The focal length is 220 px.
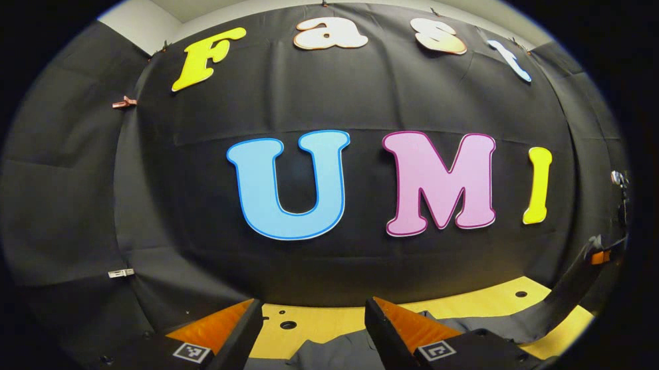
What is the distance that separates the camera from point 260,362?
32.1cm

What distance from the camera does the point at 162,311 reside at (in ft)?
1.488

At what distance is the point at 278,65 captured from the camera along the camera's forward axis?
543 millimetres

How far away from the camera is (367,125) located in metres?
0.539

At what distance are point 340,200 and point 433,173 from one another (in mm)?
260

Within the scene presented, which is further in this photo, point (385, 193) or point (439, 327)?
point (385, 193)

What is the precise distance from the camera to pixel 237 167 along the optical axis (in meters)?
0.541

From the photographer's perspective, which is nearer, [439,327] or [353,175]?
[439,327]

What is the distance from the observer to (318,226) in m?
0.547

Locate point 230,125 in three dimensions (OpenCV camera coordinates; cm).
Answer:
(-27.8, -20.0, 54.3)

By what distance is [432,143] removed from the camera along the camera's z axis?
510 millimetres

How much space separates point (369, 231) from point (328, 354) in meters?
0.380

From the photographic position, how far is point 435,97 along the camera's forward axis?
0.519m

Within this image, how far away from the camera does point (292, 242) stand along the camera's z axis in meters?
0.561

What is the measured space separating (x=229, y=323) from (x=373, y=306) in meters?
0.094

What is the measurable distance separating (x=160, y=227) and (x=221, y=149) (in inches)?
15.41

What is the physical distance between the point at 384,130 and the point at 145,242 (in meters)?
0.861

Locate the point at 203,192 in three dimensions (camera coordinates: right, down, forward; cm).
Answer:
(-37.1, 1.6, 55.2)

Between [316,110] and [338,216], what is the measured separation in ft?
1.066

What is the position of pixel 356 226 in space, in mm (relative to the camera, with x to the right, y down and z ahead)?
(73, 122, 548)

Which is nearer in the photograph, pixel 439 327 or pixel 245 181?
pixel 439 327
